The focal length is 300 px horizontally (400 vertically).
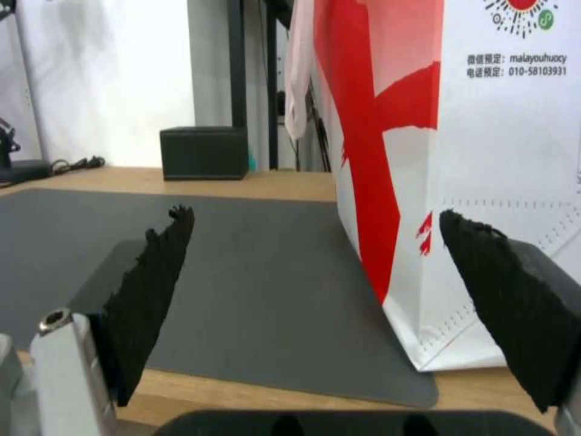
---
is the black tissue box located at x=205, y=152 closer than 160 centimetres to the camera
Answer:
yes
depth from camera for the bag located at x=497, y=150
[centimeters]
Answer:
19.1
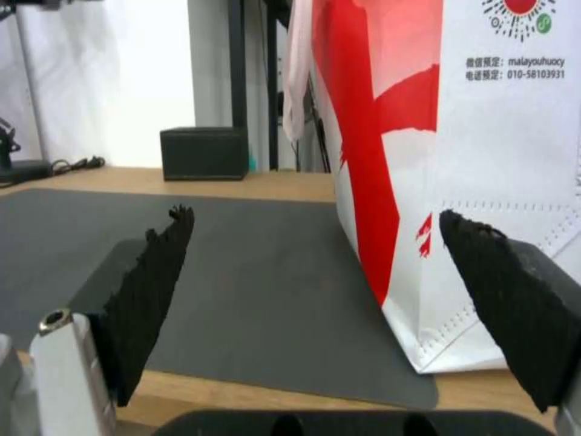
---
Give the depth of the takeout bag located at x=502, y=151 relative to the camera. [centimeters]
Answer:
19.1
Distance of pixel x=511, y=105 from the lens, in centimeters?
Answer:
18.6
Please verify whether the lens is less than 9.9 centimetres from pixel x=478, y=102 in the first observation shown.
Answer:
no
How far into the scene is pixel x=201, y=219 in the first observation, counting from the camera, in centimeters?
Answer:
50.2
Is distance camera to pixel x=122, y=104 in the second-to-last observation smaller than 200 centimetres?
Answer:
yes
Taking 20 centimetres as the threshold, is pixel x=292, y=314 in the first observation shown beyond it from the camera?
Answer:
yes
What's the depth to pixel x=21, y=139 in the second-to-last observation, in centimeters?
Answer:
93.3
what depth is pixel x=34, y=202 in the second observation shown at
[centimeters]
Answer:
60.8
